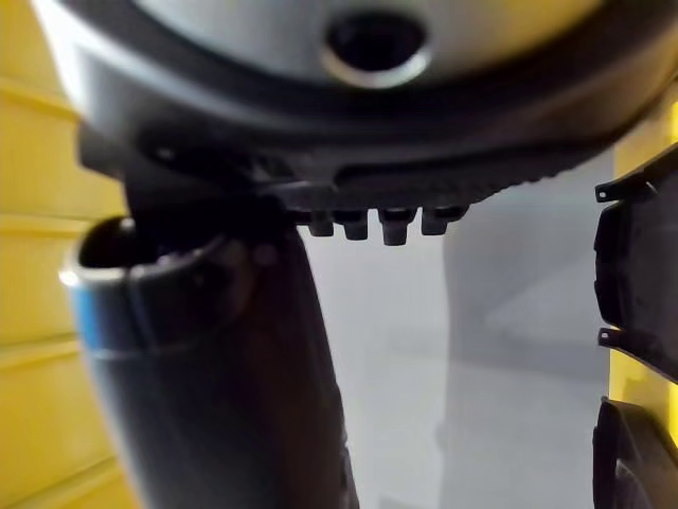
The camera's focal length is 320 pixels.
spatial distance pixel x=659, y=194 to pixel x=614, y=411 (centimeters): 6.2
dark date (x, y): can't see any dark date
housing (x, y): x=642, y=276
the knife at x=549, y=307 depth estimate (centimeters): not in this picture
